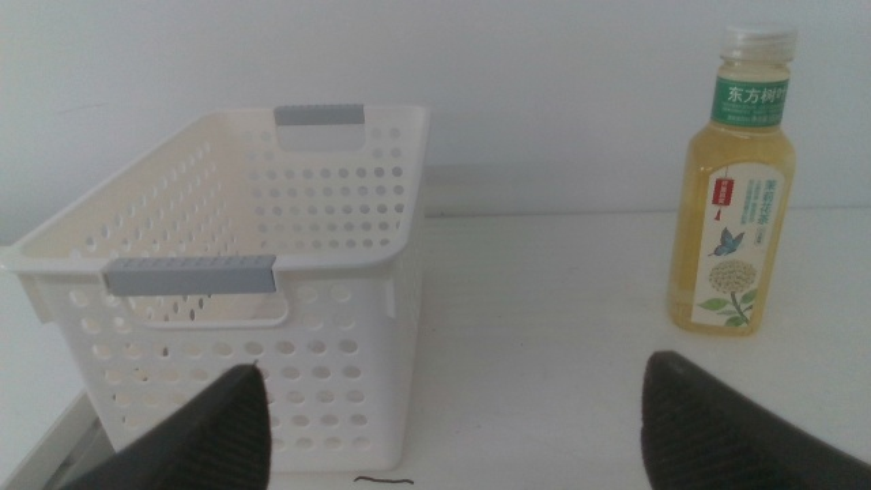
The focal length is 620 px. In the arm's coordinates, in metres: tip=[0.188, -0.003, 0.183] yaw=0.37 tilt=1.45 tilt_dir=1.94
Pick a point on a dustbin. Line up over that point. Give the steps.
Dustbin: pixel (204, 272)
Where the gripper would land: below the image
Gap right in the image ≈ -0.098 m
Gap up in the image ≈ 0.125 m
Image right, in the arm's axes = (cos(yaw), sin(yaw)) = (cos(0.37), sin(0.37)) = (0.932, 0.362)
Image up, in the arm's axes = (-sin(yaw), cos(yaw)) = (-0.362, 0.932)
Move = gap right × image right + gap up × image up = -0.098 × (0.932, 0.362) + 0.125 × (-0.362, 0.932) = (-0.137, 0.081) m
Target = tip + move = (0.188, -0.003) + (-0.137, 0.081) = (0.051, 0.078) m
Distance to move = √((-0.137)² + 0.081²) = 0.159 m
Lined up to begin with (within 0.02 m)? 0.159 ≥ 0.02, so no
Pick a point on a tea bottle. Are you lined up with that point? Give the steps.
Tea bottle: pixel (736, 191)
Where the gripper would land: below the image
Gap right in the image ≈ 0.184 m
Gap up in the image ≈ 0.267 m
Image right, in the arm's axes = (cos(yaw), sin(yaw)) = (cos(0.37), sin(0.37)) = (0.932, 0.362)
Image up, in the arm's axes = (-sin(yaw), cos(yaw)) = (-0.362, 0.932)
Move = gap right × image right + gap up × image up = 0.184 × (0.932, 0.362) + 0.267 × (-0.362, 0.932) = (0.075, 0.315) m
Target = tip + move = (0.188, -0.003) + (0.075, 0.315) = (0.263, 0.312) m
Distance to move = √(0.075² + 0.315²) = 0.324 m
Lined up (within 0.02 m)? 0.324 ≥ 0.02, so no
